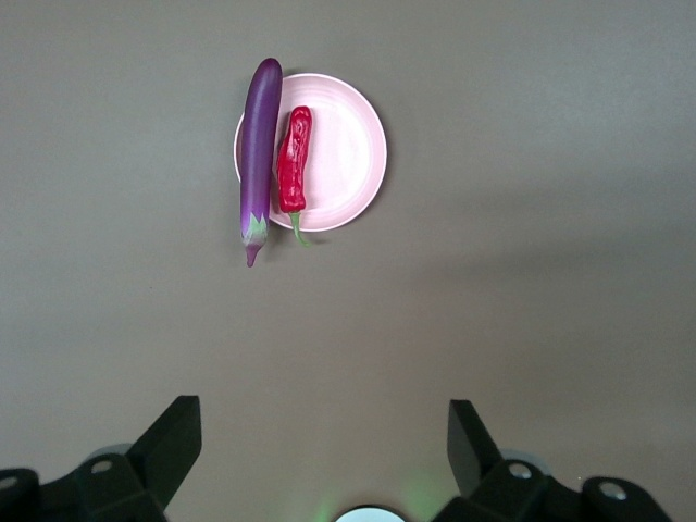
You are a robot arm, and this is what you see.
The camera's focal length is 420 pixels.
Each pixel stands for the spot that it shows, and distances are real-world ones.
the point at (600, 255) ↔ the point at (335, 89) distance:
42 centimetres.
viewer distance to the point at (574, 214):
57 centimetres.
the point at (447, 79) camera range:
54 centimetres.
